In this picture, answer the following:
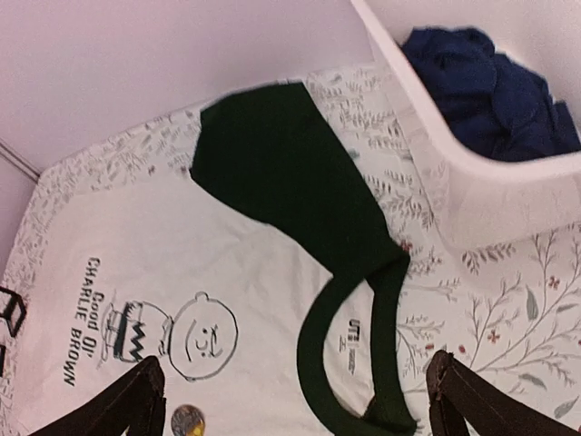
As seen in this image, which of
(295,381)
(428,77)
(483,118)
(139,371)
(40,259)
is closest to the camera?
(139,371)

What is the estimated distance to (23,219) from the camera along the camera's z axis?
0.607 meters

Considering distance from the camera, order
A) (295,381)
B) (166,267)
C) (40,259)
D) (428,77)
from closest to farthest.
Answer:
(295,381)
(428,77)
(166,267)
(40,259)

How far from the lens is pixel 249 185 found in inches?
15.43

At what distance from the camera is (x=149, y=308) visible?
1.146 feet

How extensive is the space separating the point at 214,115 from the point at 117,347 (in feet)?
1.267

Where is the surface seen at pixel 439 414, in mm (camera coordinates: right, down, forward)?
(49, 65, 79)

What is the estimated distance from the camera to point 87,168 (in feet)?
1.895

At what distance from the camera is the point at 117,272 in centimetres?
39.6

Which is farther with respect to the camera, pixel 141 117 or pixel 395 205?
pixel 141 117

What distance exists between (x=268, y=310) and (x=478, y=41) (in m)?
0.435

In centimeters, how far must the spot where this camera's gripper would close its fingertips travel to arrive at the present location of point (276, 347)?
20.4

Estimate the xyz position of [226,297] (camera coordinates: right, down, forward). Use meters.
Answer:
(-0.071, 0.088, 0.326)

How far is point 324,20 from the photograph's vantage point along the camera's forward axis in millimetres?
398

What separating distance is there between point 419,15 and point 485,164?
337 millimetres

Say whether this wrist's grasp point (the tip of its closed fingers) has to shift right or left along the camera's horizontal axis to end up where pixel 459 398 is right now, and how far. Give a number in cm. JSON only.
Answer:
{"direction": "right", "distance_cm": 4.7}

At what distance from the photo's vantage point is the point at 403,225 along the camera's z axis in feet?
1.014

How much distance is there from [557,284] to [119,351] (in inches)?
20.05

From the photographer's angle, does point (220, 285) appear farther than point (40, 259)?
No

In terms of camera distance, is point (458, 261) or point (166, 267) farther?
point (166, 267)

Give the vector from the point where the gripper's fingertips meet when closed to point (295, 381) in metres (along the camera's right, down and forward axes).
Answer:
(0.002, 0.101, 0.167)

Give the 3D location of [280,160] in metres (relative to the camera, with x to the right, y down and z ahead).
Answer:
(-0.014, -0.073, 0.397)

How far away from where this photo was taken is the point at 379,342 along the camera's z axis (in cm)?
25.8

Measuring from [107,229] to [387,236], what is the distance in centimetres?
42.7

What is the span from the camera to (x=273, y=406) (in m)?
0.254

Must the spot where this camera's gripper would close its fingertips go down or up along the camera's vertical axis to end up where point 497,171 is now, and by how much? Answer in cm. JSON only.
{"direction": "up", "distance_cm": 7.6}

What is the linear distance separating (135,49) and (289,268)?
439 millimetres
